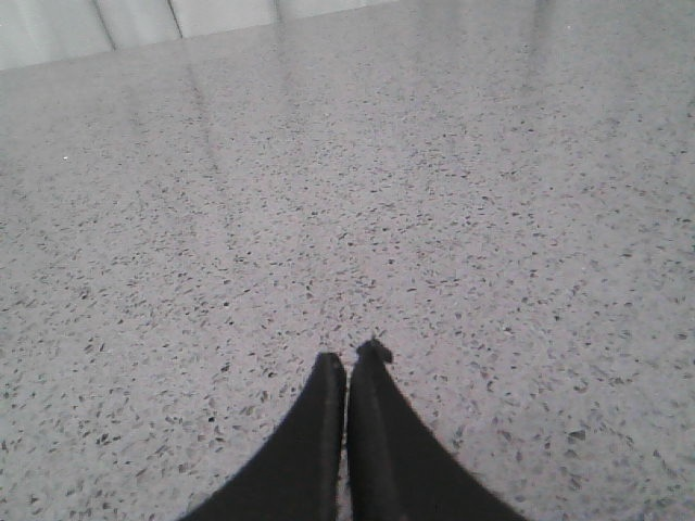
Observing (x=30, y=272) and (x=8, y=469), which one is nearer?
(x=8, y=469)

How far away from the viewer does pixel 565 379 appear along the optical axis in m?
0.157

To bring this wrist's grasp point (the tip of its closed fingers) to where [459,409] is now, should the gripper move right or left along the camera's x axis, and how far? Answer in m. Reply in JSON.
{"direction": "right", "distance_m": 0.032}

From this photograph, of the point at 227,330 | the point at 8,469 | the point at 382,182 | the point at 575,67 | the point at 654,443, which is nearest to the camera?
the point at 654,443

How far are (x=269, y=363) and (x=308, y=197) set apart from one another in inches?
4.16

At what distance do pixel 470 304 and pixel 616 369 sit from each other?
0.159 feet

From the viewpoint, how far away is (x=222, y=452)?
0.153 metres

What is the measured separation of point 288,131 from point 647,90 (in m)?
0.209

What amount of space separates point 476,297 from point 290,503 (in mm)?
137

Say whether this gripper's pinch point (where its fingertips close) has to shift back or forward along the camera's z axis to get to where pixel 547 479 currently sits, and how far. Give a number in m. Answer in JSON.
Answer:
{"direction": "forward", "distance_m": 0.018}

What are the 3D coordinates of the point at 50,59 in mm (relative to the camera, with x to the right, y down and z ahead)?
(-307, -186, 558)

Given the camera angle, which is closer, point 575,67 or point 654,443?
point 654,443

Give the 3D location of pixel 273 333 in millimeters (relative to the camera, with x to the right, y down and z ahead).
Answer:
(-26, 33, 189)

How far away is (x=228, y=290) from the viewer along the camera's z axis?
0.697 feet

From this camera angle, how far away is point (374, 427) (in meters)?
0.083

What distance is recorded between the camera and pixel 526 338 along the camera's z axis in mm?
171

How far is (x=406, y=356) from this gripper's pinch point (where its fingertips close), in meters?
0.059

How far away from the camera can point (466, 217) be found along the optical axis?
230 mm

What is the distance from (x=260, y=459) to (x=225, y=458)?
0.087m

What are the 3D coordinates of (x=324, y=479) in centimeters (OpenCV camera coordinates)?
(-0.3, 3.1, 6.9)

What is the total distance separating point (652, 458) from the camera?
0.135 metres

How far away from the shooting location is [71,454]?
160mm

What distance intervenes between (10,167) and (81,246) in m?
0.138

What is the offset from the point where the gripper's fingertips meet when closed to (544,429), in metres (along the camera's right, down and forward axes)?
(0.053, 0.018, 0.029)

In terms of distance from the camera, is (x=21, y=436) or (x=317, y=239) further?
(x=317, y=239)

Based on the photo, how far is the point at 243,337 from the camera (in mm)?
190

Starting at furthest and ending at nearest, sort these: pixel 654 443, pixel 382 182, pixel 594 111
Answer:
pixel 594 111, pixel 382 182, pixel 654 443
